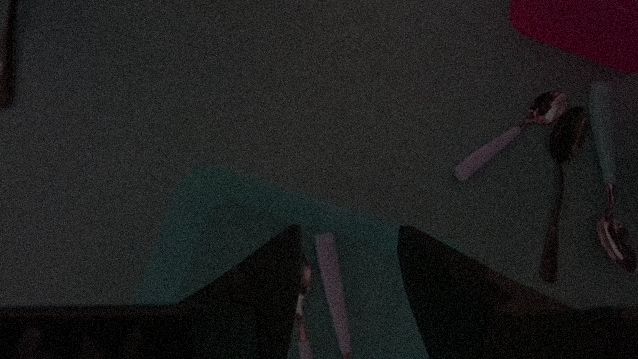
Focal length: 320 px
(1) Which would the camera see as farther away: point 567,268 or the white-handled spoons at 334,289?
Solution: point 567,268
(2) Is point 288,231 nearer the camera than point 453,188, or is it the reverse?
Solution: point 288,231
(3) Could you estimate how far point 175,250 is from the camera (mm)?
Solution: 231
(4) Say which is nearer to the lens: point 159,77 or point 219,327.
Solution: point 219,327
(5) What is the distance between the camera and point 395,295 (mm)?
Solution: 258
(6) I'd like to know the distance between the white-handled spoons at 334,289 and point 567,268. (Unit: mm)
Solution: 225
